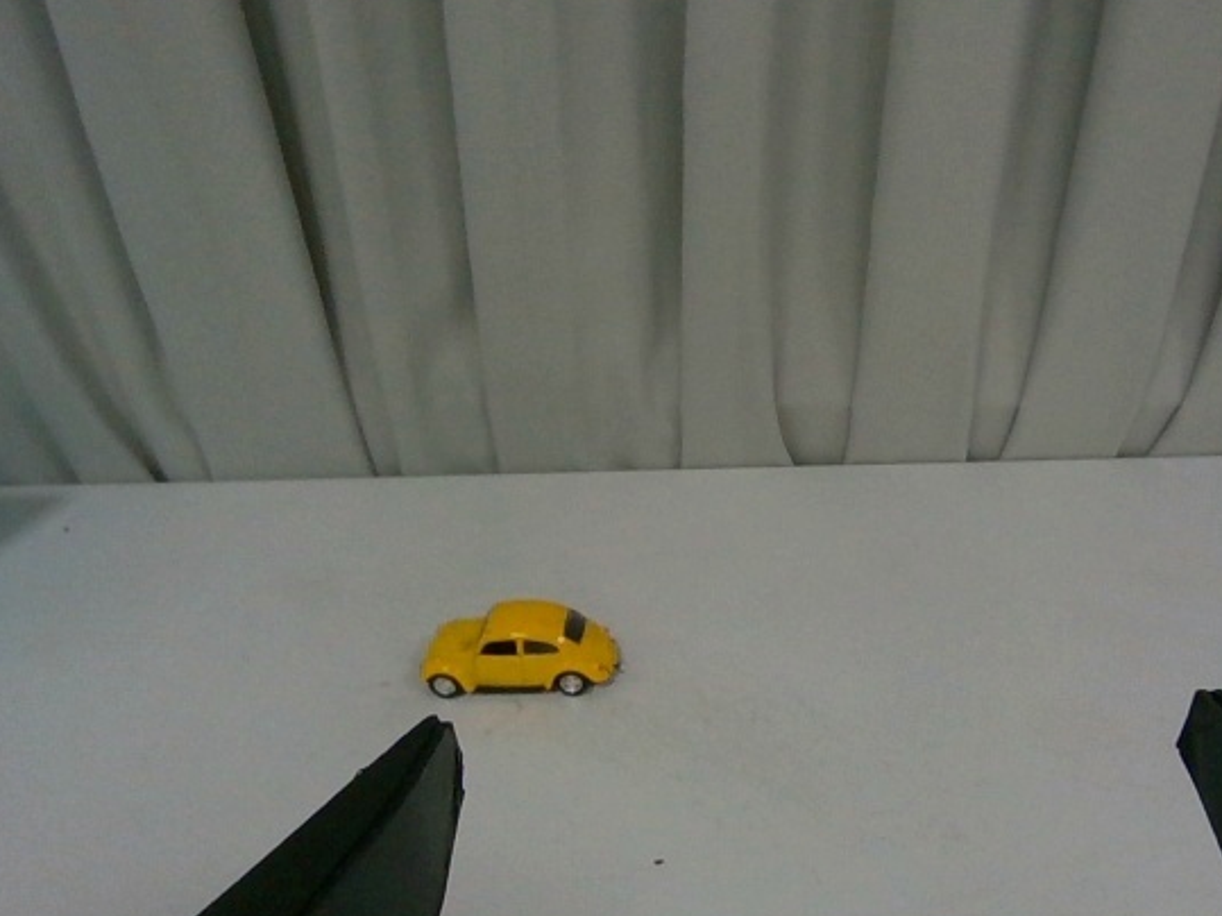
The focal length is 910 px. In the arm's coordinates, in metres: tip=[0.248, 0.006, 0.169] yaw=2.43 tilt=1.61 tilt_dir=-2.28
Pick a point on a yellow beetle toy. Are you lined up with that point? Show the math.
Yellow beetle toy: at (520, 654)
Where the gripper would land if it went straight down: below the image
Error right in the image: about -0.111 m
Error up in the image: about 0.298 m
Image right, in the arm's axes = (cos(yaw), sin(yaw)) = (cos(2.43), sin(2.43)) = (-0.757, 0.653)
Image up, in the arm's axes = (-sin(yaw), cos(yaw)) = (-0.653, -0.757)
Move = error right * image right + error up * image up = -0.111 * (-0.757, 0.653) + 0.298 * (-0.653, -0.757) = (-0.111, -0.298) m
Goal = tip + move = (0.248, 0.006) + (-0.111, -0.298) = (0.137, -0.292) m
Length of the move = sqrt((-0.111)^2 + (-0.298)^2) = 0.318 m
Lined up (within 0.02 m)? 0.318 >= 0.02, so no
